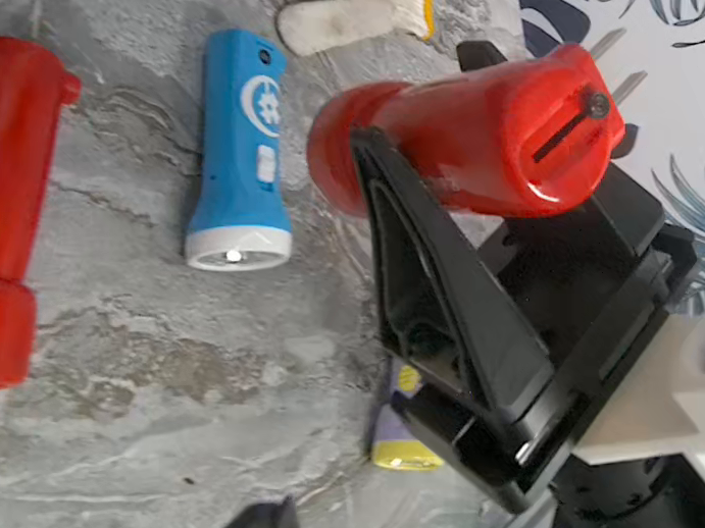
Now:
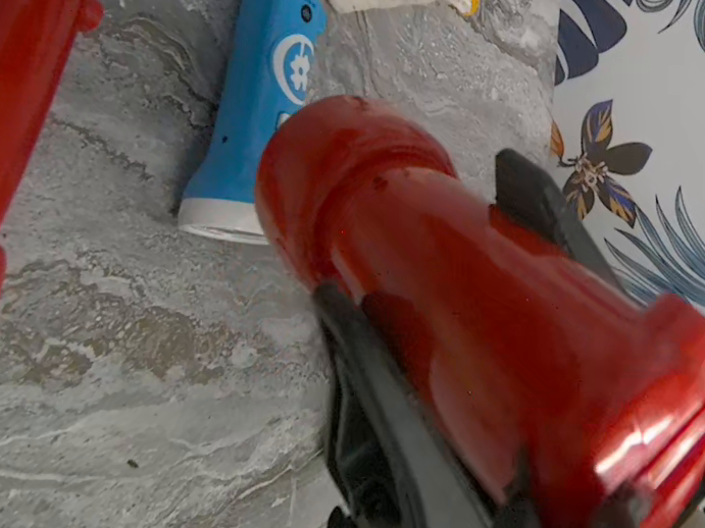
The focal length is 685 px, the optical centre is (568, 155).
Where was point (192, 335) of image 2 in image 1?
[222, 361]
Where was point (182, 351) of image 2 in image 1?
[215, 376]
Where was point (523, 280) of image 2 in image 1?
moved
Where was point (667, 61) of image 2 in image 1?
[634, 41]
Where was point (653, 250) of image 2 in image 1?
hidden
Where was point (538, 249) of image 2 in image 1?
moved
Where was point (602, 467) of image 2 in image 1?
moved
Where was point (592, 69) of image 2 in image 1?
hidden
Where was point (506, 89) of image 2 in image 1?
hidden
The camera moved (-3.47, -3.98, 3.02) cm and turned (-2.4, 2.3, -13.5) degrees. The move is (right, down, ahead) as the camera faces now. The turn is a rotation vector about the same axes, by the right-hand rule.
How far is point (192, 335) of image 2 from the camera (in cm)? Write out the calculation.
Match in image 1: (222, 361)
Lens distortion: small, but non-square pixels can throw off triangulation
Estimated depth ≈ 31.7 cm
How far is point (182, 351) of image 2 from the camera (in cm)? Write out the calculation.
Match in image 1: (215, 376)
Lens distortion: small, but non-square pixels can throw off triangulation
Estimated depth ≈ 31.3 cm
